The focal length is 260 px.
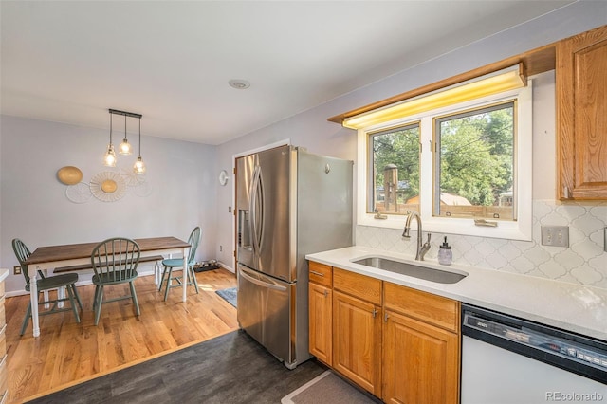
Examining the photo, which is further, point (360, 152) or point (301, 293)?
point (360, 152)

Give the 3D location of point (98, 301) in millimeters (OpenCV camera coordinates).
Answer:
(-2241, 1082, 2869)

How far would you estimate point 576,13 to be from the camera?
145 centimetres

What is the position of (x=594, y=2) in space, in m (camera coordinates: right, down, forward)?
(1.55, -1.07, 1.40)

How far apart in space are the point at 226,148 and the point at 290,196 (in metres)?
3.45

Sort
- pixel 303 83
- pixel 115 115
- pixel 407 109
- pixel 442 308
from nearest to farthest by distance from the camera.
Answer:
pixel 442 308 → pixel 407 109 → pixel 303 83 → pixel 115 115

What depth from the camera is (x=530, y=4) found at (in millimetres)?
1455

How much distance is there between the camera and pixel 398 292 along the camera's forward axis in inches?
62.2

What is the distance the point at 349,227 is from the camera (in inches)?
101

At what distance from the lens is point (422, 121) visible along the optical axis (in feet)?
7.00

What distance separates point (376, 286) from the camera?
1.70 metres

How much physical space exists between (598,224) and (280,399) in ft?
7.11

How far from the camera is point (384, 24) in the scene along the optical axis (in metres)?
1.63

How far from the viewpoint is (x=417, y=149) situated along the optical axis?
2215 mm

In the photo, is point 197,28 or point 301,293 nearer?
point 197,28

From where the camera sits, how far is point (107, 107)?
3199mm

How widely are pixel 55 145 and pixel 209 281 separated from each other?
9.92ft

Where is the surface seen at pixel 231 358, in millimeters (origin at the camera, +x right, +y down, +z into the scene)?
(-618, 1354, 2268)

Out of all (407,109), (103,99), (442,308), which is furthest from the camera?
(103,99)

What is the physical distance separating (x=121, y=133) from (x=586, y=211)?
18.2ft

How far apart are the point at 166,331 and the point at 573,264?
10.9 ft

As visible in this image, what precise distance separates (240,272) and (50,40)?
2306 millimetres

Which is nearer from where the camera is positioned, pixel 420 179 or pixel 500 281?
pixel 500 281
